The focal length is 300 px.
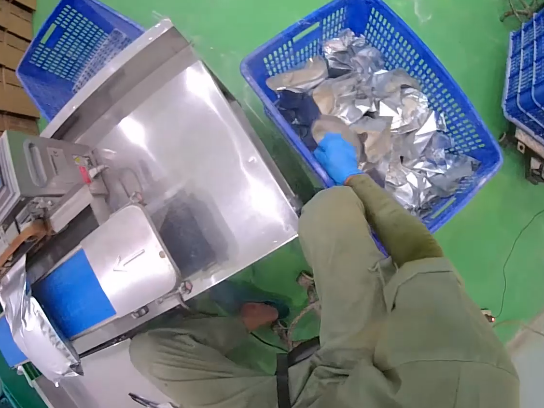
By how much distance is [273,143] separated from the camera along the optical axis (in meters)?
1.02

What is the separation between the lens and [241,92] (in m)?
1.02

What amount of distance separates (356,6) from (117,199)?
0.78 meters

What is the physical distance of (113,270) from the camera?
0.45 meters

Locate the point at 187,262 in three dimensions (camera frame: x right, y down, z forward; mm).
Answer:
(-170, 118, 574)

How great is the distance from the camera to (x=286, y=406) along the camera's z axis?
485mm

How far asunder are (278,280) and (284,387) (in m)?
0.52

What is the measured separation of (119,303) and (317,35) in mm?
797

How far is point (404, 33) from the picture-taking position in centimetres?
61.0

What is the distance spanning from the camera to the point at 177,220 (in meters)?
0.59

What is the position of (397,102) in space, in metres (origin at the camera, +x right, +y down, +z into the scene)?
(0.349, -0.279, 0.737)

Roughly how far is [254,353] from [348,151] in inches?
31.50

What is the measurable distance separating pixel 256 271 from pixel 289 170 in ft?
1.24

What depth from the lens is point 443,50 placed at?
3.073ft

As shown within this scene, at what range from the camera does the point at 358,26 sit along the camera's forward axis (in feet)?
2.46

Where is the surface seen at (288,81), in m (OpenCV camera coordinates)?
(0.047, -0.366, 0.835)

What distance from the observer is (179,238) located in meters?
0.58
